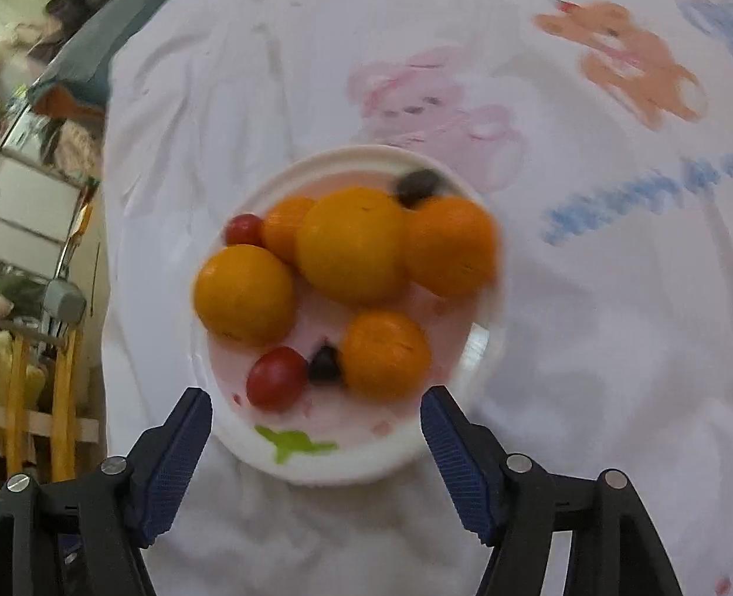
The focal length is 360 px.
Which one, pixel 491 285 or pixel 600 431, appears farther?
pixel 491 285

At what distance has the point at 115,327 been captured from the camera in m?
0.256

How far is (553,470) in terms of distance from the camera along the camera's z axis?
0.128m

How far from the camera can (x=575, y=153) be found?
16.3 cm

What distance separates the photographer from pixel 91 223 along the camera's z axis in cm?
172.9

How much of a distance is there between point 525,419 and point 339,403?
0.098 m

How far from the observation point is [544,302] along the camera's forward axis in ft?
0.518

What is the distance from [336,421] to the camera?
0.609 feet

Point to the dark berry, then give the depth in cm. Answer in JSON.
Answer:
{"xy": [325, 363], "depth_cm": 18.3}

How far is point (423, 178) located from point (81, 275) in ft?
6.975

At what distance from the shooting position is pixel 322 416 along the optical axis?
19.0 cm

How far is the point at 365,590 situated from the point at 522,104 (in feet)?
0.950

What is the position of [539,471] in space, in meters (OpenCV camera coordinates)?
(0.044, 0.042, 0.074)

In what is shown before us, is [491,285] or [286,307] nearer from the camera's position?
[491,285]

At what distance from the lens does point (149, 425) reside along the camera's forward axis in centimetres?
21.7

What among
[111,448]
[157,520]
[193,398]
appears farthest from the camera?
[111,448]

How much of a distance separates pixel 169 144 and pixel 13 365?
1.474 m

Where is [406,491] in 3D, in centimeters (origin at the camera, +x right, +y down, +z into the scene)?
(2.2, 9.4, 15.9)
